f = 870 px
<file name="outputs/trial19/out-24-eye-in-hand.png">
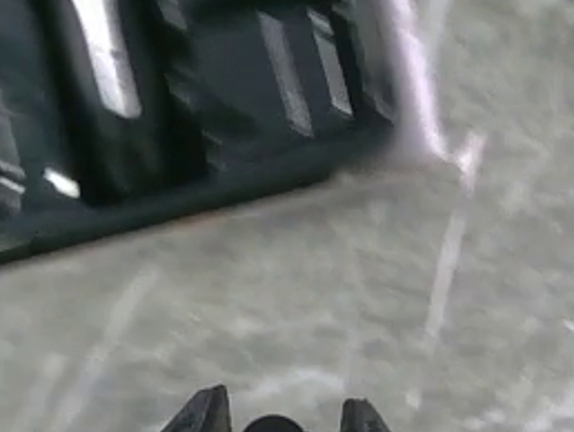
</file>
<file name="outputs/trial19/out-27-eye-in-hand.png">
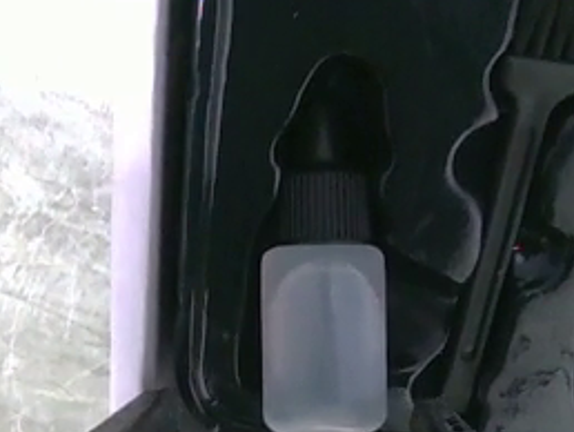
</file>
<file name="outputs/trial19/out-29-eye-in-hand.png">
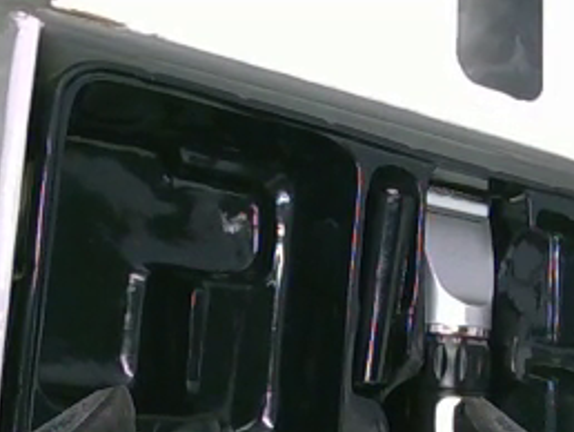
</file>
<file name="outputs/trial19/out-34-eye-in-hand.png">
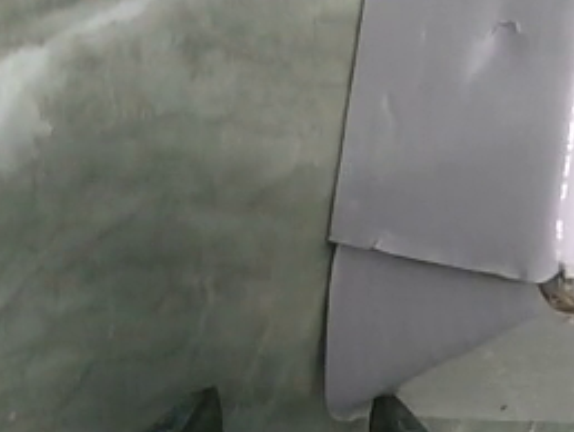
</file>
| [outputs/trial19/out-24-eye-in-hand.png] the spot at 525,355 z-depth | 383 millimeters |
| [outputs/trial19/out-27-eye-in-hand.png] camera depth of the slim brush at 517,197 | 137 millimeters |
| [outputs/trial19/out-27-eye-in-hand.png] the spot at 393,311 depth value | 142 millimeters |
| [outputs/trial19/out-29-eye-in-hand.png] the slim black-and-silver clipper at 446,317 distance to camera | 315 millimeters |
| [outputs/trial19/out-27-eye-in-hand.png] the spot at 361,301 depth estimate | 133 millimeters |
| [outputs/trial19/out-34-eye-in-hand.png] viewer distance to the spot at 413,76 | 141 millimeters |
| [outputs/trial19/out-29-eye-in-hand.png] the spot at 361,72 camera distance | 292 millimeters |
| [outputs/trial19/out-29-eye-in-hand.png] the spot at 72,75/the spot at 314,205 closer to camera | The spot at 72,75 |
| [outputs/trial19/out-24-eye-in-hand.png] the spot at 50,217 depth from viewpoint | 269 millimeters |
